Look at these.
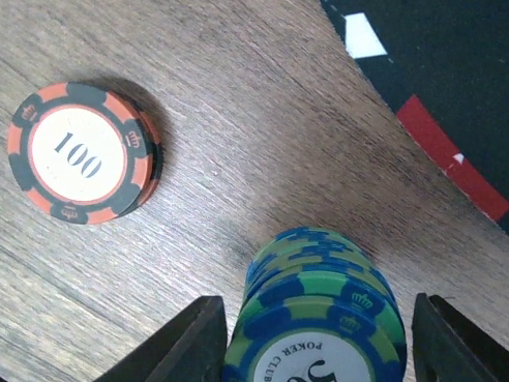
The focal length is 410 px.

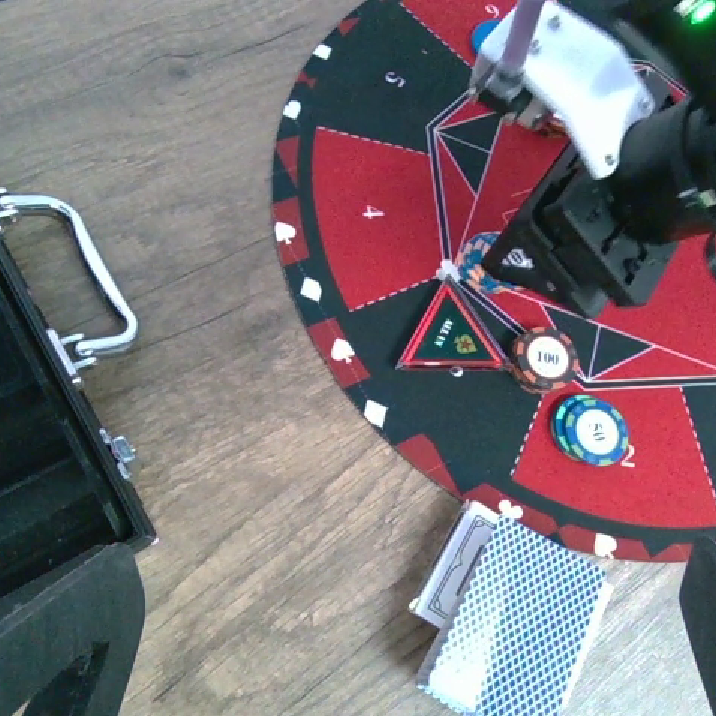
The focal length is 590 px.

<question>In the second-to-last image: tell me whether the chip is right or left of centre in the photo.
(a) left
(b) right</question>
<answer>a</answer>
